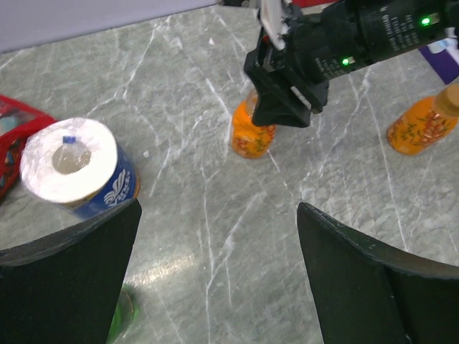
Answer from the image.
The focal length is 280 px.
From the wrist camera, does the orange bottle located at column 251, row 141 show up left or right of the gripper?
right

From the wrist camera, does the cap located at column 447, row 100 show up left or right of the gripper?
right

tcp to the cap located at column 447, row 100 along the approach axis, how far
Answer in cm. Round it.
about 23 centimeters

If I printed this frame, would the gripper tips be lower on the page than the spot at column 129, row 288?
no

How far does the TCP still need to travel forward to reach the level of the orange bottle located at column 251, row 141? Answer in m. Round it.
about 0.21 meters

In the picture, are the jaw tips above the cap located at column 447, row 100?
no

